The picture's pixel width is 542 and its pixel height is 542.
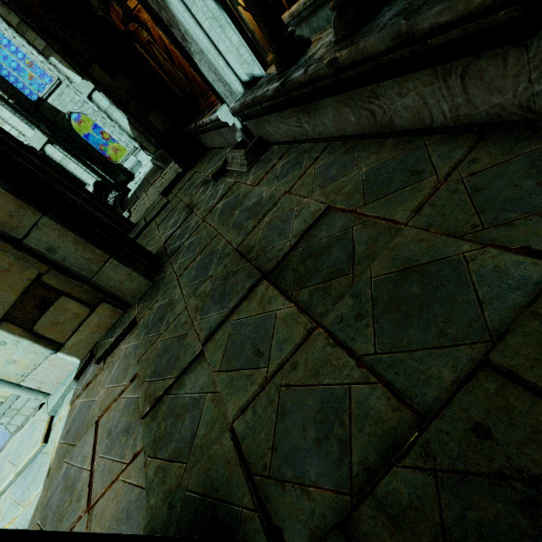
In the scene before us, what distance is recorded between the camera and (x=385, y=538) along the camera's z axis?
923 millimetres

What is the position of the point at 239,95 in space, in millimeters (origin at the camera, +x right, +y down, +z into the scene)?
(-441, -2464, 3923)

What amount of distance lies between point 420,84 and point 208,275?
95.2 inches

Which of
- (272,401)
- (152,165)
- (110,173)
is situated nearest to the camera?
(272,401)

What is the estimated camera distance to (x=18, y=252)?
3.44 m

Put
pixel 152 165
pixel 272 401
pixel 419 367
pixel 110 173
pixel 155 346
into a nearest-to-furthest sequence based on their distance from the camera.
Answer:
1. pixel 419 367
2. pixel 272 401
3. pixel 155 346
4. pixel 152 165
5. pixel 110 173

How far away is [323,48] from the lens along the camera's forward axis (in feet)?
7.51

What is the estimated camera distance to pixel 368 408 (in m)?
1.23

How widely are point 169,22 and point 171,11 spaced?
0.29m

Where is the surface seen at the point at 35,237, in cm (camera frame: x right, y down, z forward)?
(-286, -41, 334)

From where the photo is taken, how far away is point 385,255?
64.4 inches

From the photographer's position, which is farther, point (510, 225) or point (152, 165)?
point (152, 165)

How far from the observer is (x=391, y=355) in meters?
1.28

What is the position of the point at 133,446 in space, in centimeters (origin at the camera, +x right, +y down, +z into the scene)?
(-115, 147, 230)

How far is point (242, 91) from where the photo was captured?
390cm

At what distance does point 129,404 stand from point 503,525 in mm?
2899

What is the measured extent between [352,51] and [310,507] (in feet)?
8.10

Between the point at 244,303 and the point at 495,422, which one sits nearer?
the point at 495,422

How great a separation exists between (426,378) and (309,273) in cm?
106

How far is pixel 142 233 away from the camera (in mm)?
6896

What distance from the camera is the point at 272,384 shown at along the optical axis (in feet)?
5.41

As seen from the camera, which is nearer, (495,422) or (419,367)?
(495,422)

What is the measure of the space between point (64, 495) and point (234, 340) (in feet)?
7.41
